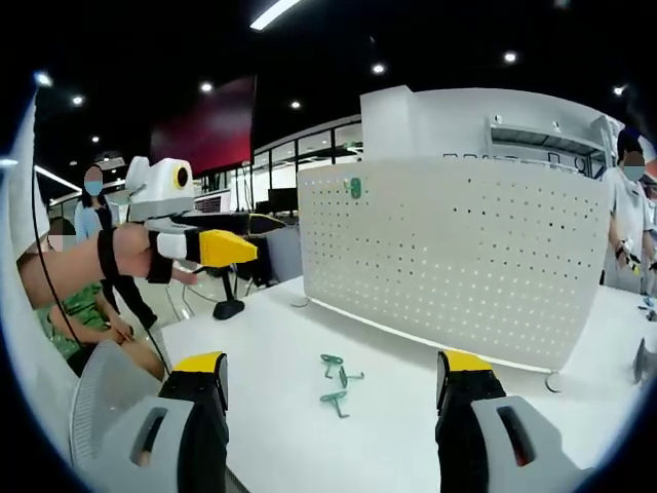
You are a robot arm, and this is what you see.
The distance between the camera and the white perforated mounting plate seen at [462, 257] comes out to 330 millimetres.
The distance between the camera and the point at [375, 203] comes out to 422 millimetres.
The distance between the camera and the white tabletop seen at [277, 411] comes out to 264 millimetres.
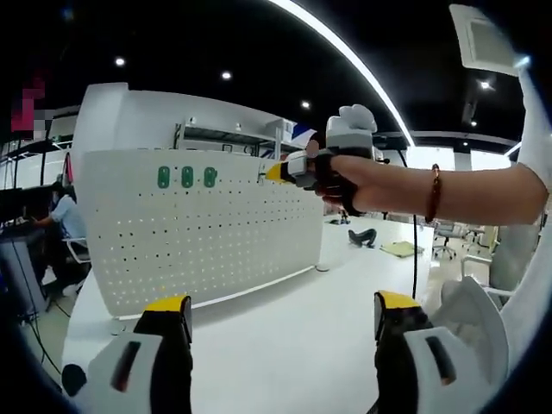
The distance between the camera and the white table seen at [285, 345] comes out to 286 millimetres.
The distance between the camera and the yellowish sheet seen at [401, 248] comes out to 821 millimetres.
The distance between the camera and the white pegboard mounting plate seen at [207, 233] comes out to 388 millimetres.
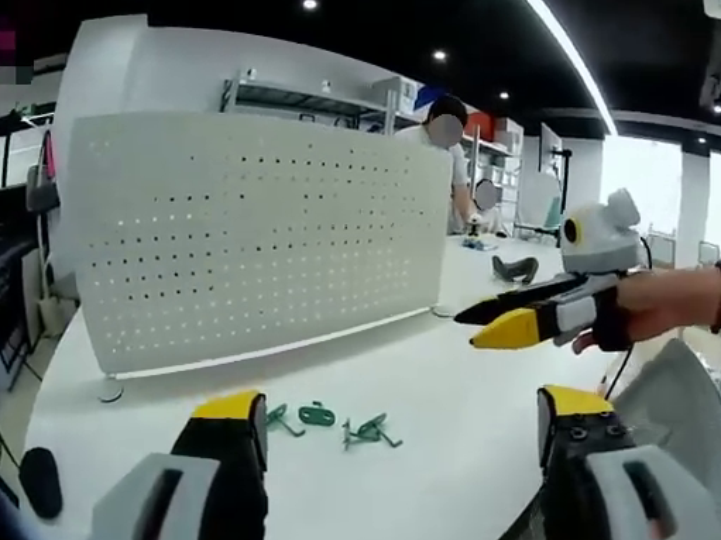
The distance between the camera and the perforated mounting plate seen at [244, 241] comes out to 412 millimetres.
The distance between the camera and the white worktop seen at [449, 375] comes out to 434 millimetres.
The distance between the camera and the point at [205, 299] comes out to 397 millimetres.
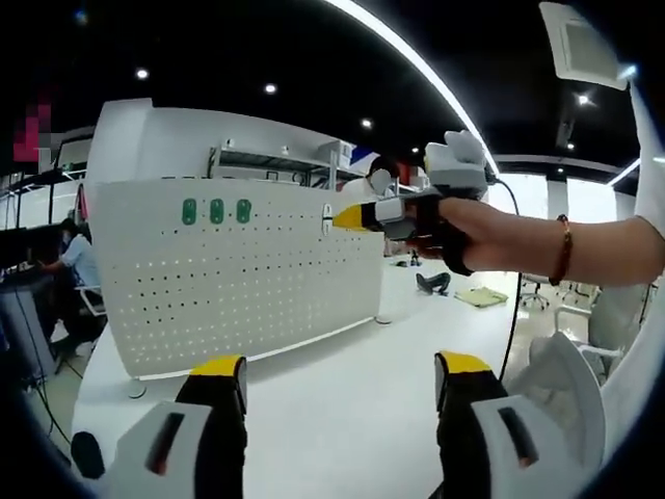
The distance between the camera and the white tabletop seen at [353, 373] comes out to 400 millimetres.
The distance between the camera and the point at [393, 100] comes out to 2700 millimetres.
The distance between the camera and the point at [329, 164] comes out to 2744 millimetres.
